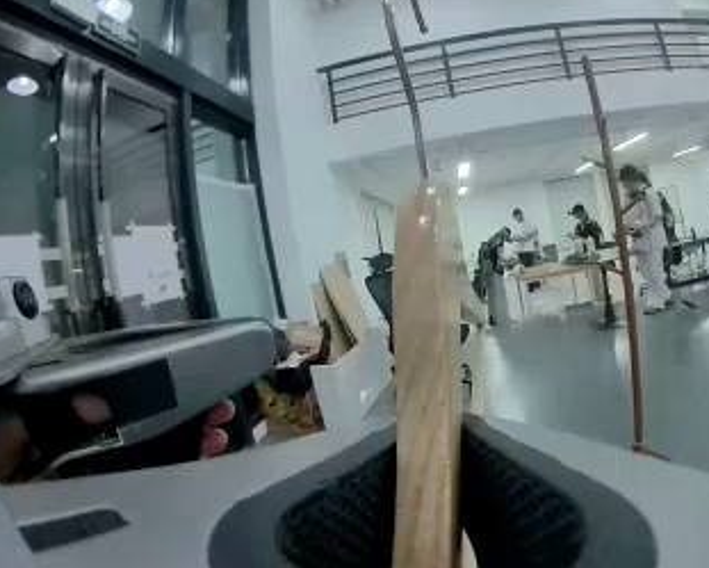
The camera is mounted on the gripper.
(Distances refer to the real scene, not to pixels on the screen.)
A straight line from the spot at pixel 477,80 to the spot at pixel 352,85 would be 1.82 m long.
In camera coordinates, the spot at pixel 352,85 has a depth of 4.57 m.
The distance between the lens and the spot at pixel 386,122 is 4.39 m.
The camera sees the spot at pixel 479,201 at a depth of 7.22 m.
The spot at pixel 477,80 is at a depth of 4.08 m.
